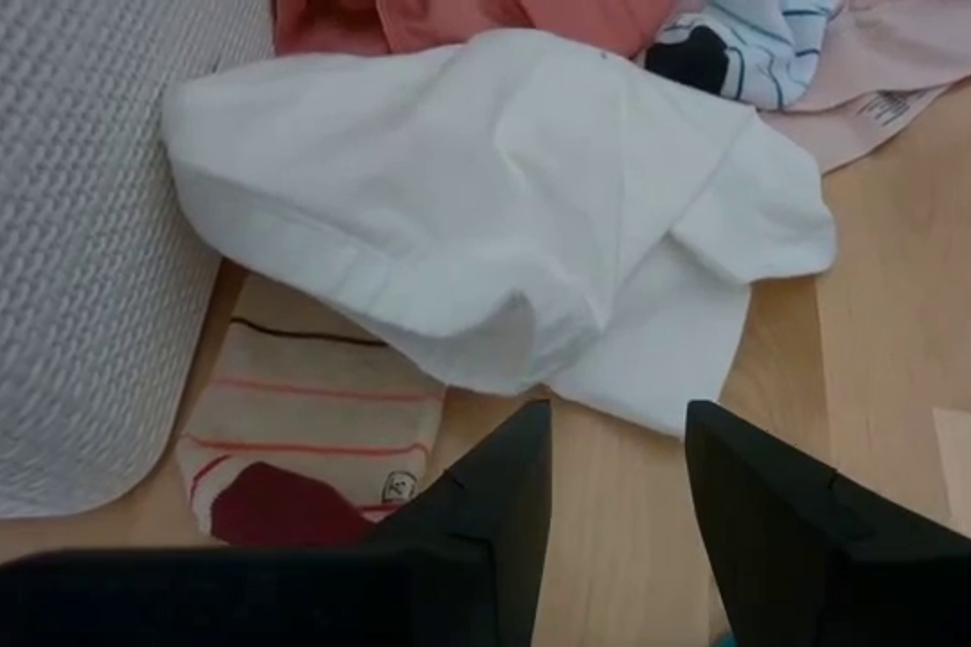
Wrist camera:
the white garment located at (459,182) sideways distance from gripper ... left 4.4 cm
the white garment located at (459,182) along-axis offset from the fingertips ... 8.5 cm
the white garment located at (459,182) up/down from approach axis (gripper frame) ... up 3.7 cm
